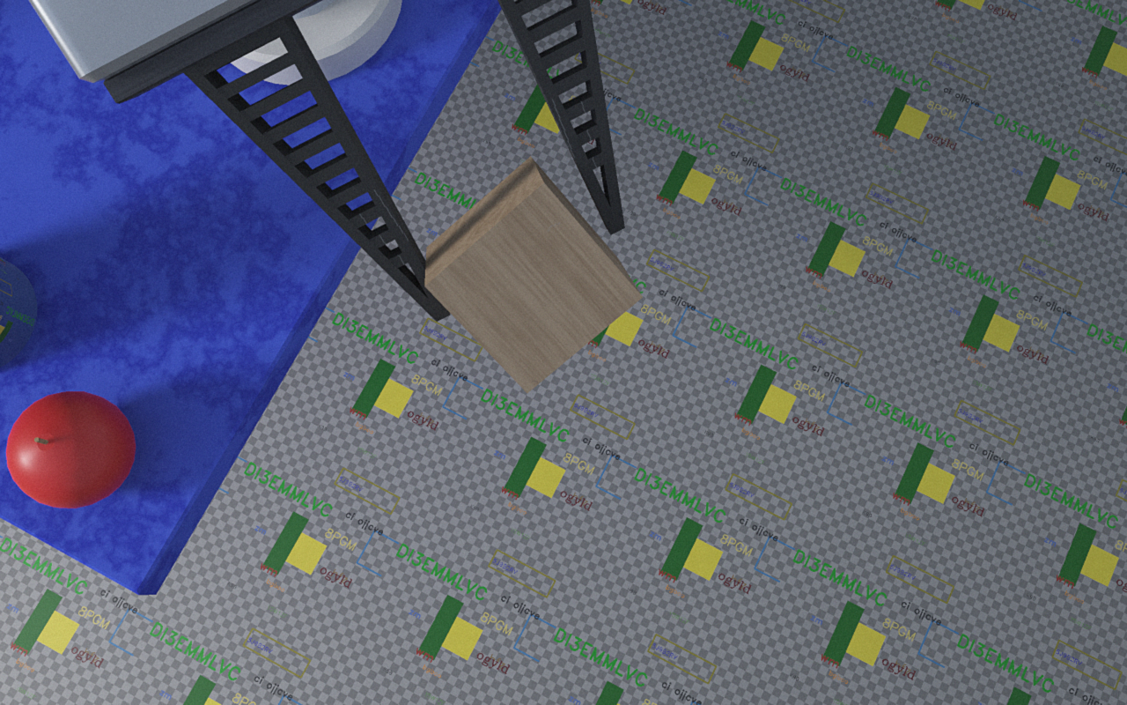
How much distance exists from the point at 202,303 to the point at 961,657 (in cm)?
99.3

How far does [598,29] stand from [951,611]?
87.8cm

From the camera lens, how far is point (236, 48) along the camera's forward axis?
238 millimetres

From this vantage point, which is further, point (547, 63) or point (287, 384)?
point (287, 384)

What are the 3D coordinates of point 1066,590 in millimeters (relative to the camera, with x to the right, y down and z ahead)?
(609, 288, 1236)

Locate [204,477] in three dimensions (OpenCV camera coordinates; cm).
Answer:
(-21.5, 7.5, 61.1)

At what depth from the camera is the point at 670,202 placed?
1343 mm

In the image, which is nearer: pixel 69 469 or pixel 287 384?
pixel 69 469

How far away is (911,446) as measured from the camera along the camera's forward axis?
1.274 metres

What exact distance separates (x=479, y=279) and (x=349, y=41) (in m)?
0.440

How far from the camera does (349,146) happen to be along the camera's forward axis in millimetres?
249

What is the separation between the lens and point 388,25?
66.2cm

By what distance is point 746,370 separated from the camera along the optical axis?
1294mm

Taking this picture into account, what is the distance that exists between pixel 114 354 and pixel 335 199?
0.434 m

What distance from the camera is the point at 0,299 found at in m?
0.585

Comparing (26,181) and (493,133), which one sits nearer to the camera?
(26,181)

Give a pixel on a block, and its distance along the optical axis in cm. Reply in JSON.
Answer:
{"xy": [528, 276], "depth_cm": 25.2}

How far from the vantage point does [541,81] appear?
24.9 centimetres
